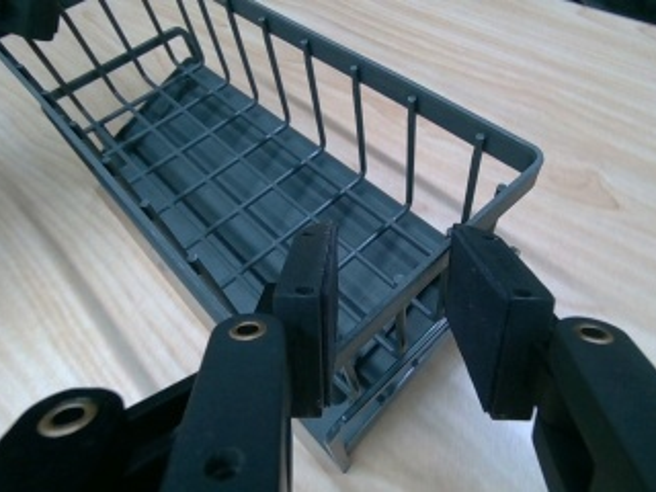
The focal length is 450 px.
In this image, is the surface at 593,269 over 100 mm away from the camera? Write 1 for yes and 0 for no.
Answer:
1
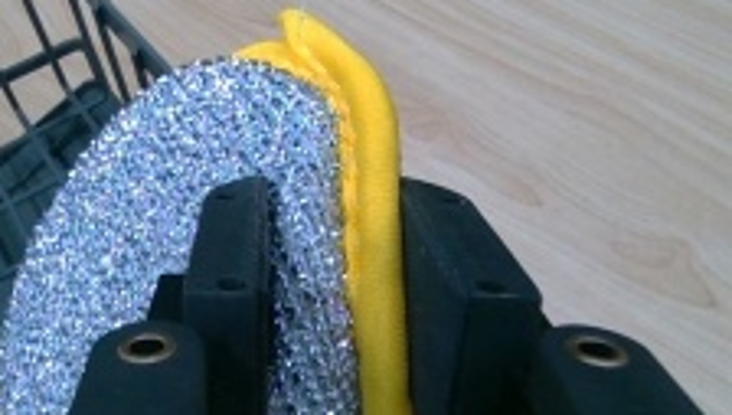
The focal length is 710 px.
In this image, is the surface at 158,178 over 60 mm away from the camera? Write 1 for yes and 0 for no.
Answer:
1
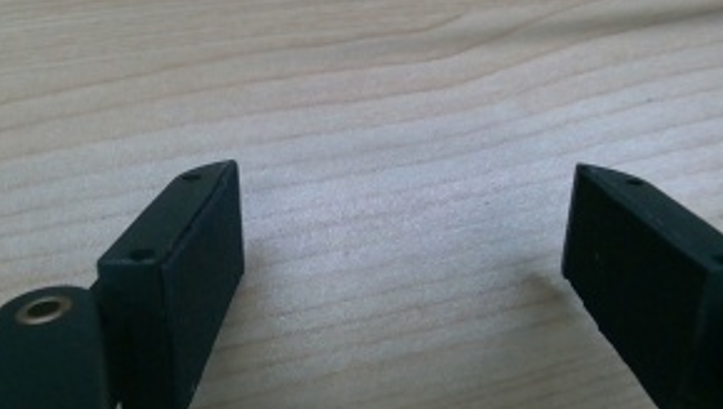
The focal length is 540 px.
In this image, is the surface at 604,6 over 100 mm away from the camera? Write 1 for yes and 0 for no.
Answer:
1
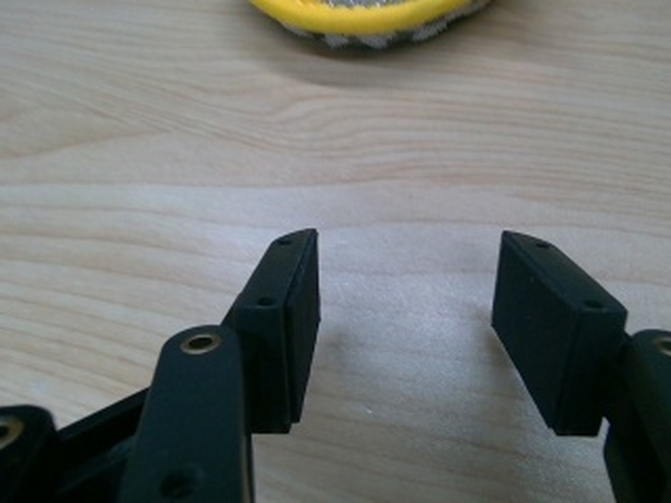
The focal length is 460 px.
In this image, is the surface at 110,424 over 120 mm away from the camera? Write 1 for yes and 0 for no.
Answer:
0
